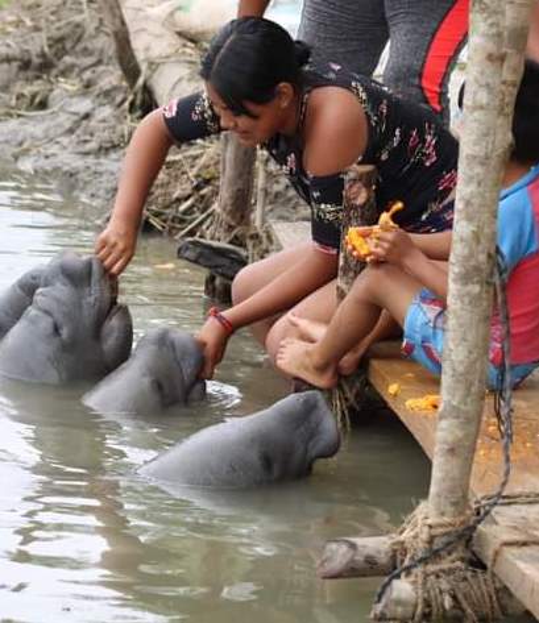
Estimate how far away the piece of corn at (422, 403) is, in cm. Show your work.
Endpoints: (404, 402), (439, 402)
Physical span ~ 9.5 cm
Apparent span = 439 - 404 = 35 px
Focal length ~ 2940 px
Depth = focal length * physical span / apparent span = 2940 * 9.5 / 35 = 798.0 cm
